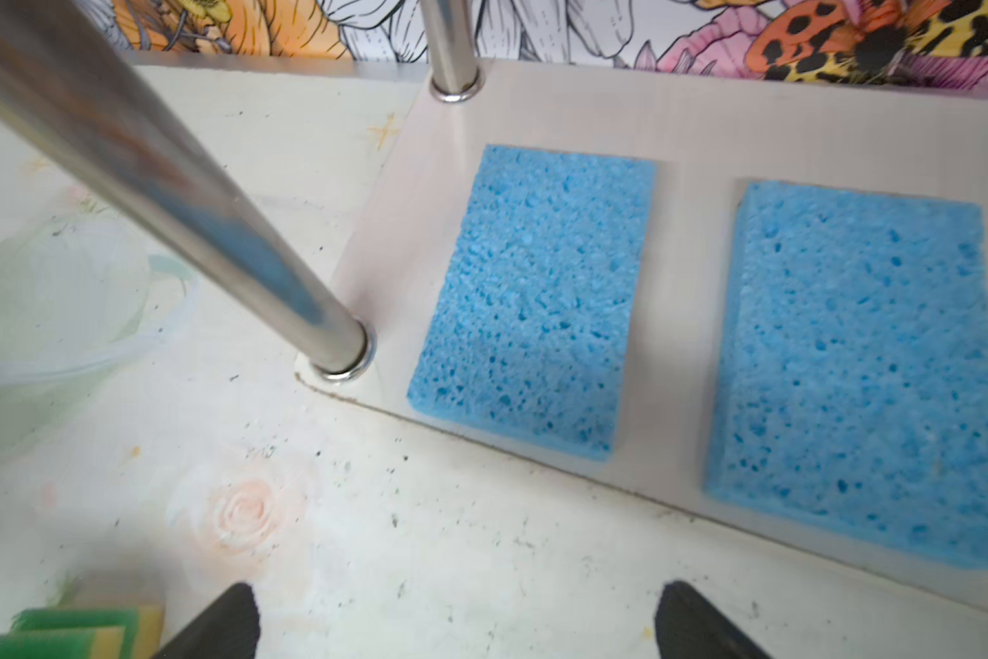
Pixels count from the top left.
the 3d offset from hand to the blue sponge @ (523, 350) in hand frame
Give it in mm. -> About 27 millimeters to the right, 16 millimeters up and 86 millimeters forward.
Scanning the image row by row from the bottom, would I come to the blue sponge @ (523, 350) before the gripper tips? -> No.
